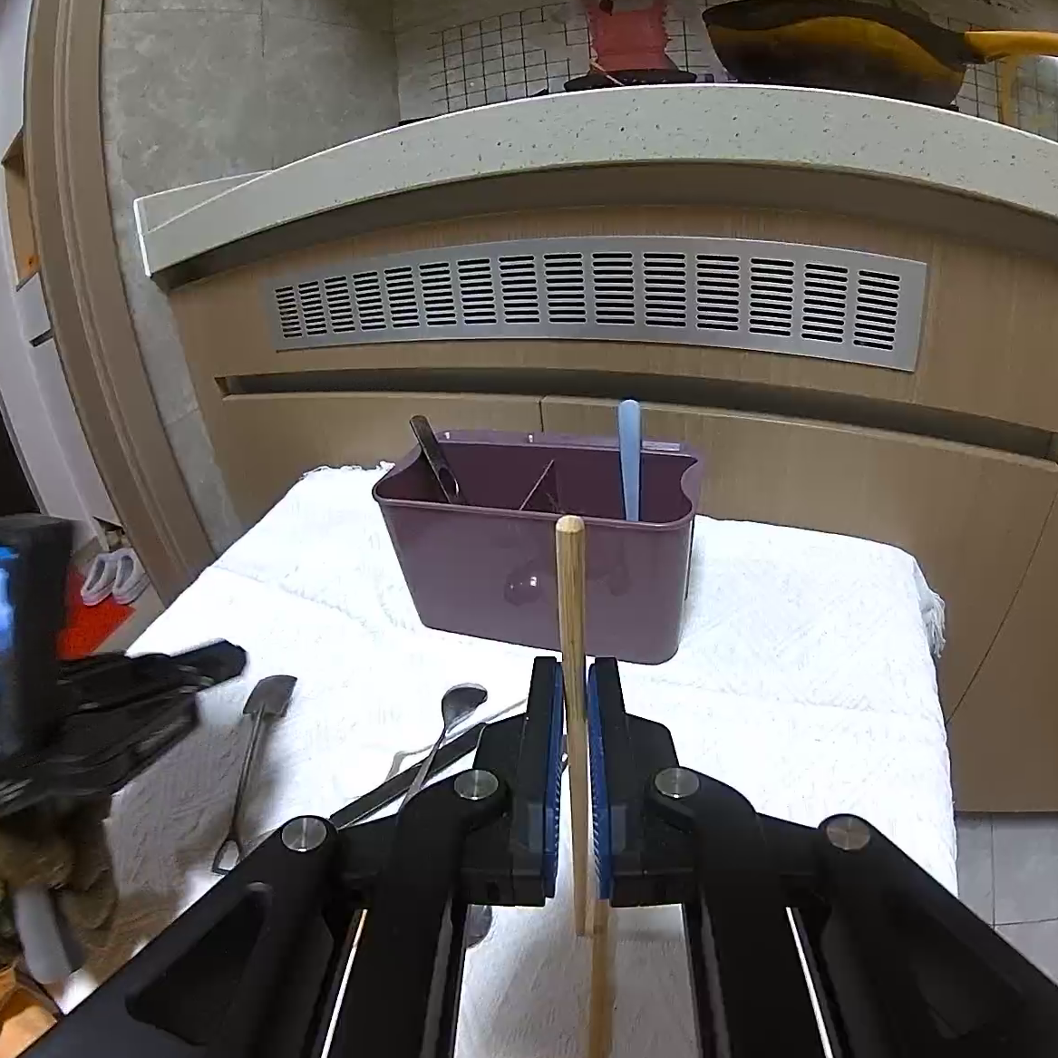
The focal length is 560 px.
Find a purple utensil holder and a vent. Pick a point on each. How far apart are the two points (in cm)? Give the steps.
Purple utensil holder: pixel (478, 564), depth ≈ 32.3 cm
Vent: pixel (740, 295), depth ≈ 35.2 cm
Difference in the image plane ≈ 25.0 cm
Depth difference = 35.2 - 32.3 = 2.9 cm
Straight-line distance = √(difference in the image plane² + depth difference²) = √(25.0² + 2.9²) = 25.2 cm
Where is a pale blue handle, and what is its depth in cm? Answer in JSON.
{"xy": [629, 412], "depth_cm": 33.3}
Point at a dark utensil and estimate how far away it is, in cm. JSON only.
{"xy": [271, 691], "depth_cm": 32.7}
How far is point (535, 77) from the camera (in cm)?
73.9
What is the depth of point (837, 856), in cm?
6.0
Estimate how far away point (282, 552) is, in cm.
45.9
